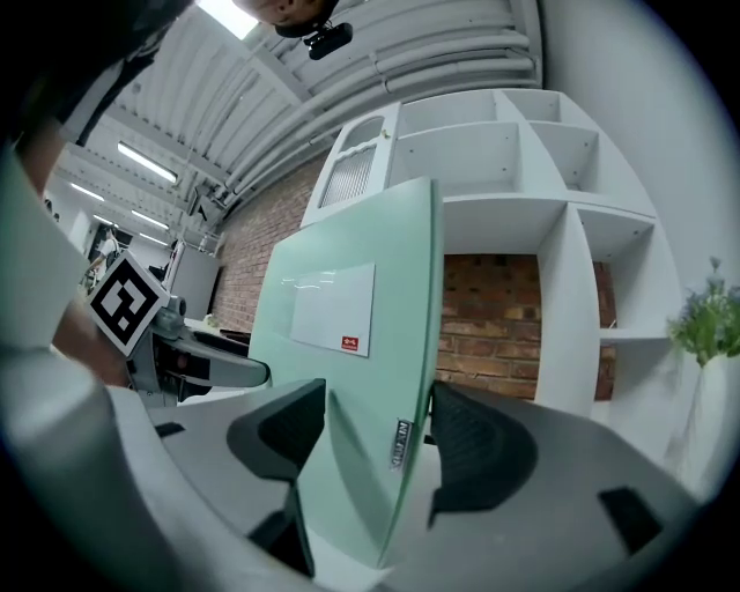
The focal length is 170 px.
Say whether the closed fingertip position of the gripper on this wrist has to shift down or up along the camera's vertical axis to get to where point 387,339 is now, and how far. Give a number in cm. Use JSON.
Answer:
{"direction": "up", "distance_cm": 3.0}

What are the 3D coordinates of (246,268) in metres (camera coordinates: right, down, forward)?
(-1.191, -0.261, 1.412)

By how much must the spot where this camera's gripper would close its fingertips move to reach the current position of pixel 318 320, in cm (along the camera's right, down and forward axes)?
(-3.0, -3.7, 0.7)

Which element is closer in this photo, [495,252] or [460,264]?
[495,252]

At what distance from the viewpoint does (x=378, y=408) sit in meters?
0.084

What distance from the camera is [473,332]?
510mm

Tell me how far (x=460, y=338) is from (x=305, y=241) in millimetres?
544

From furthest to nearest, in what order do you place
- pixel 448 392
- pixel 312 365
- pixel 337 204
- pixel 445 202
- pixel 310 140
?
pixel 310 140, pixel 337 204, pixel 445 202, pixel 312 365, pixel 448 392

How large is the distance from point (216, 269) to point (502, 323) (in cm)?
276.3

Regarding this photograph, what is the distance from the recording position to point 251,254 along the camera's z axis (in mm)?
1432

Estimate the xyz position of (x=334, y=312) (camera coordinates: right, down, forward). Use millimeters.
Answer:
(-25, 10, 108)

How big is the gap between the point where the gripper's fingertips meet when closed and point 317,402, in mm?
34

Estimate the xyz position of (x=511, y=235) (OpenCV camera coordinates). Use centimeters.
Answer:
(35.2, -15.8, 36.7)

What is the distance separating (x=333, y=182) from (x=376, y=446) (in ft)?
2.190

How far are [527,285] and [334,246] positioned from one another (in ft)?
2.049

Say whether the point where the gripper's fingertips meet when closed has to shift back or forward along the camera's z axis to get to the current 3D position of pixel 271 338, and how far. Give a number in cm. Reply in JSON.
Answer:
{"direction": "forward", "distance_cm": 3.0}

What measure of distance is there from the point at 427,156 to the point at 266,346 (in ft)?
2.306

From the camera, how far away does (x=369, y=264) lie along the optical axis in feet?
0.337

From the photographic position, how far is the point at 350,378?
0.097 meters

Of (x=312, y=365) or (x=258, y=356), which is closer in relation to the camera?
(x=312, y=365)

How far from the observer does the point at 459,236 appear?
435 mm

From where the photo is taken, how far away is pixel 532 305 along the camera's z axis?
17.28 inches

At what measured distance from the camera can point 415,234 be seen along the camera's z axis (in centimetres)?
9.3

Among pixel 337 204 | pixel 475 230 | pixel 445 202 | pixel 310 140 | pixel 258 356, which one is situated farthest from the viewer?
pixel 310 140

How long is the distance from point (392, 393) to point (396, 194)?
117 mm

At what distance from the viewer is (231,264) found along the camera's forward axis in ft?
5.535

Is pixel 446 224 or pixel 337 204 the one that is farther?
pixel 337 204
